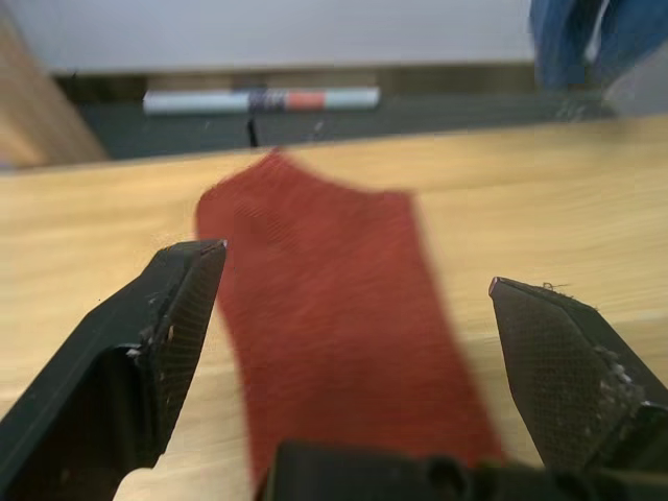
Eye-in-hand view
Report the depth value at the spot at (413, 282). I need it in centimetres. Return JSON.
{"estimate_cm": 15.9}
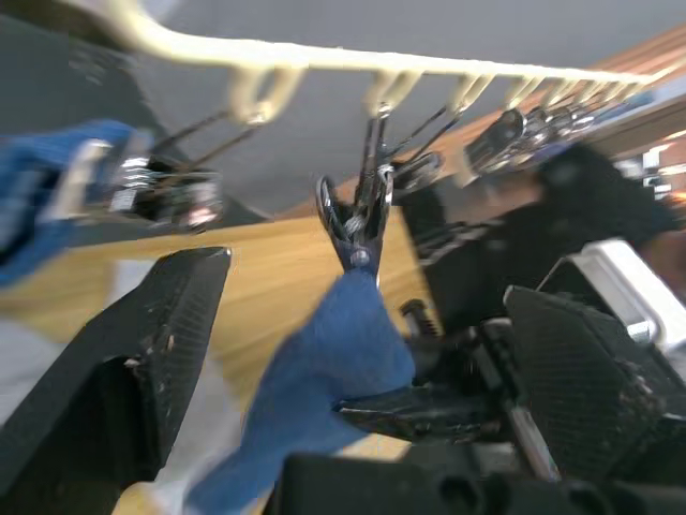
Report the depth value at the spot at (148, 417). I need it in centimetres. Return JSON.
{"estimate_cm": 6.5}
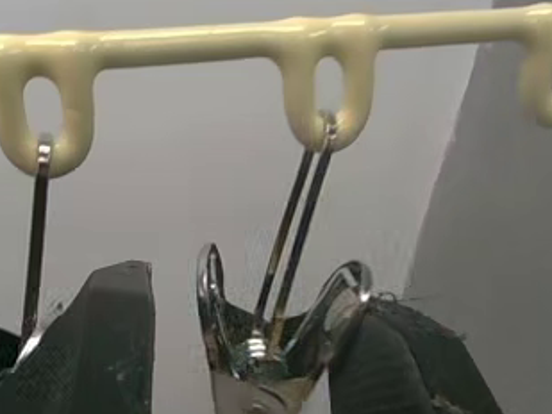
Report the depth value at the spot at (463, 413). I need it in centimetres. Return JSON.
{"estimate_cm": 7.3}
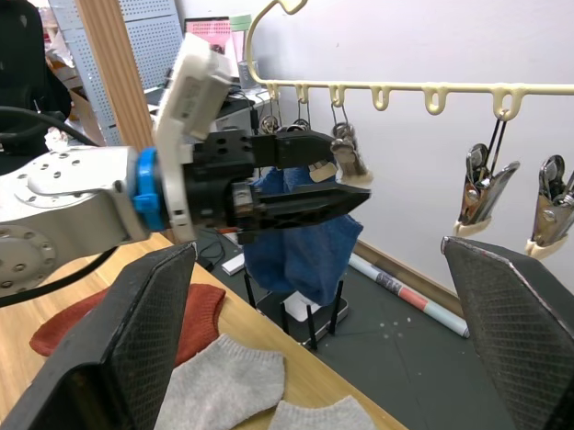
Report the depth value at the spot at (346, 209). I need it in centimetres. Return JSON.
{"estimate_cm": 23.3}
